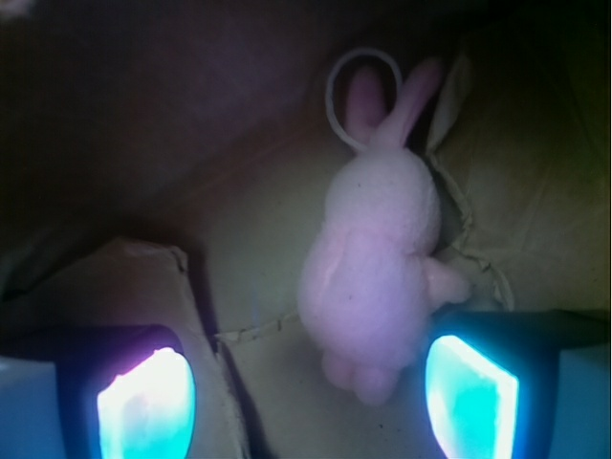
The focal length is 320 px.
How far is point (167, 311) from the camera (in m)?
0.127
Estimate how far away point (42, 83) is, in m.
0.081
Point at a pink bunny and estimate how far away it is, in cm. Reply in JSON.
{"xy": [373, 284], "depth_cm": 8.5}
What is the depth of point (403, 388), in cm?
11.3
